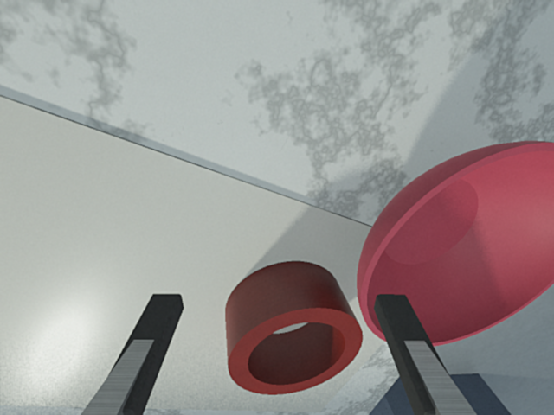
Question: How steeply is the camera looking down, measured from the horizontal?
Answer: About 57 deg.

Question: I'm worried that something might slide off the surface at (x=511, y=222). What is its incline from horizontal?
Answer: About 45 deg.

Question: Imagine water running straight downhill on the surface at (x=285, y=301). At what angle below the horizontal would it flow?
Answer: About 90 deg.

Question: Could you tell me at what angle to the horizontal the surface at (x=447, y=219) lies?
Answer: About 0 deg.

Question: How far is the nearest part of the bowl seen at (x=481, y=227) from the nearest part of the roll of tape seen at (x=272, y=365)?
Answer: About 0.7 cm.

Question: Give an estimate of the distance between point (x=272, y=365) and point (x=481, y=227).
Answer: About 21.0 cm.

